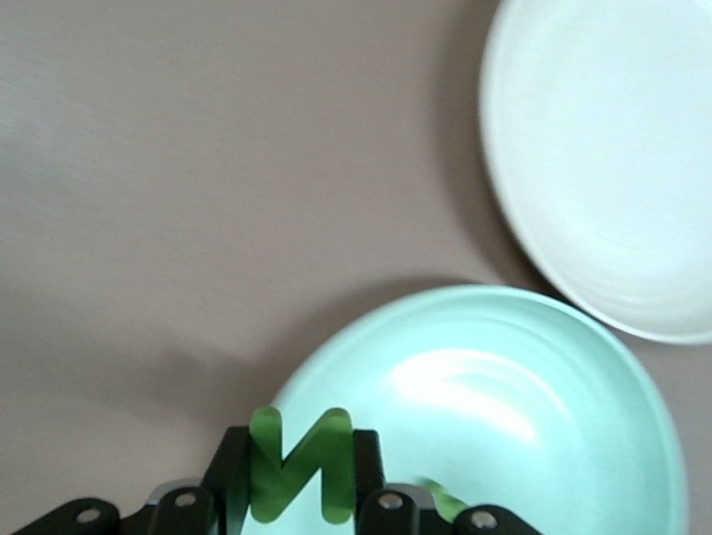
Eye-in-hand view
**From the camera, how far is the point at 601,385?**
10 inches

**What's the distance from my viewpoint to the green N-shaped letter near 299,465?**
6 inches

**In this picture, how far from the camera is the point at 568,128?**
10 inches

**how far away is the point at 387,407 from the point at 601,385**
4 inches

